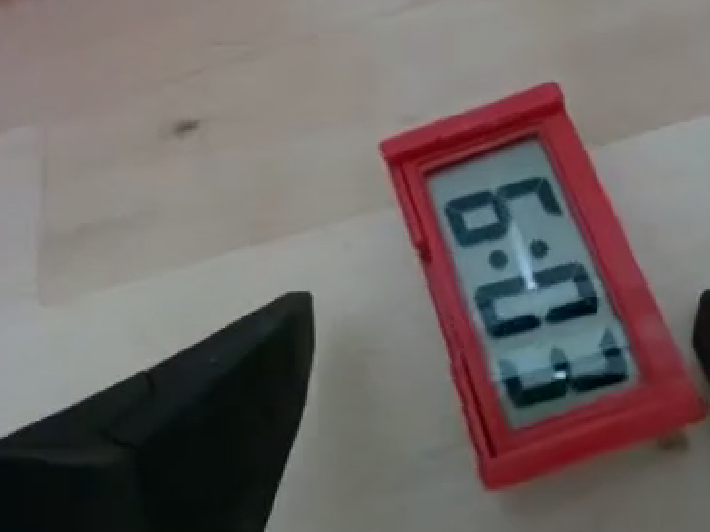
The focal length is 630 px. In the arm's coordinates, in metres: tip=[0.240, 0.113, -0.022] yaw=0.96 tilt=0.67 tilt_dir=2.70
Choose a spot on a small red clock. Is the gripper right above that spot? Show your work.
Small red clock: at (573, 387)
Where the gripper would land: (505, 313)
Offset right in the image ~ 0.010 m
Offset up in the image ~ -0.013 m
Image right, in the arm's axes = (cos(yaw), sin(yaw)) = (cos(0.96), sin(0.96)) = (0.574, 0.819)
Image up, in the arm's axes = (-sin(yaw), cos(yaw)) = (-0.819, 0.574)
Move = offset right * image right + offset up * image up = 0.010 * (0.574, 0.819) + (-0.013) * (-0.819, 0.574) = (0.016, 0.001) m
New position = tip + move = (0.240, 0.113) + (0.016, 0.001) = (0.256, 0.114) m
Length of the move = sqrt(0.016**2 + 0.001**2) = 0.016 m
Lined up (within 0.02 m)? 0.016 < 0.02, so yes
